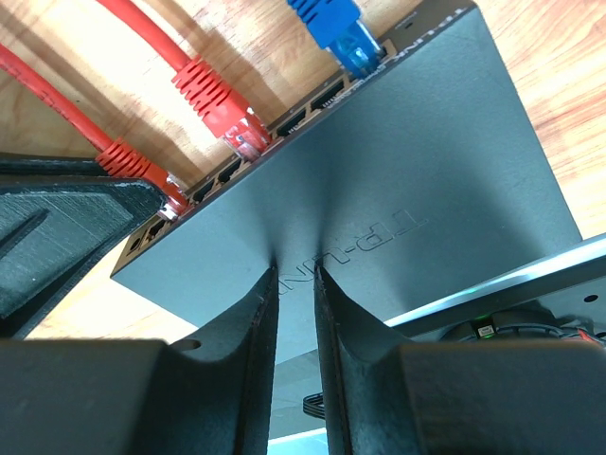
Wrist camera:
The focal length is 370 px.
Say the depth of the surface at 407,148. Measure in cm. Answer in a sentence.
It's about 10.6 centimetres away.

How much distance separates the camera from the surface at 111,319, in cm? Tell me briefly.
Estimated at 21.8 centimetres.

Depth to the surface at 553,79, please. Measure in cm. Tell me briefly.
11.7 centimetres, roughly.

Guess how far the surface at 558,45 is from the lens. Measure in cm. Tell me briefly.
Around 11.1 centimetres.

